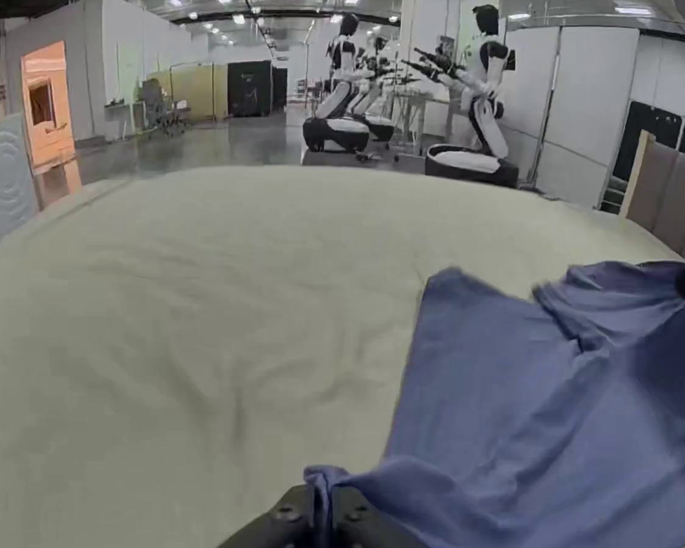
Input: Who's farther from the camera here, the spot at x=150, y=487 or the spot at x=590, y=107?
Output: the spot at x=590, y=107
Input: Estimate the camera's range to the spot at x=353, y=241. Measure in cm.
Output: ~53.9 centimeters
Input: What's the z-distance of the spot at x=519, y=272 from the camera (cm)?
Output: ~50.7 centimeters
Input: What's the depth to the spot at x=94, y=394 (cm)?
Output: ~23.7 centimeters
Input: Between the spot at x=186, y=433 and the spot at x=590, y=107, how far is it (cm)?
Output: ~345.3 centimeters
